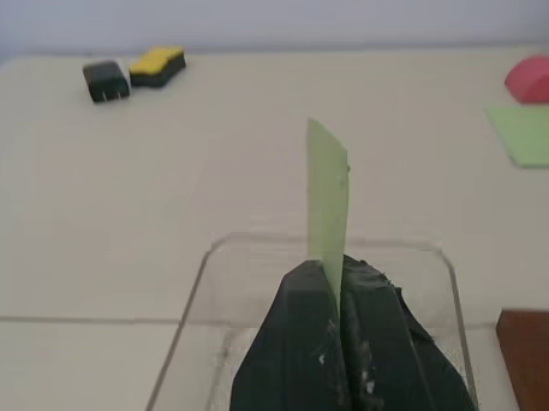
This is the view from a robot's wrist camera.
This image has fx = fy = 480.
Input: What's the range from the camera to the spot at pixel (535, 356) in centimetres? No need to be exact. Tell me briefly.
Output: 20 centimetres or so.
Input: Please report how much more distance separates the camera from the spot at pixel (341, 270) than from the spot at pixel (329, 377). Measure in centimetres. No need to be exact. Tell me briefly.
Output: 2 centimetres, approximately.
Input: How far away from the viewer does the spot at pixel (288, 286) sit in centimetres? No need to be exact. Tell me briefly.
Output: 8 centimetres.
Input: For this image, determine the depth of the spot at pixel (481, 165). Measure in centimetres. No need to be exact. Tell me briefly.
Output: 35 centimetres, roughly.
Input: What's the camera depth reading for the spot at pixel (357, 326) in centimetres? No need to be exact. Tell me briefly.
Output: 7 centimetres or so.
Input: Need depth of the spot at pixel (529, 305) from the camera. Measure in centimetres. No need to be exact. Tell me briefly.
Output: Roughly 23 centimetres from the viewpoint.
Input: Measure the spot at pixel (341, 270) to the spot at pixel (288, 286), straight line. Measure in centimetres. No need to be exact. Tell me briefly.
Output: Roughly 1 centimetre in a straight line.
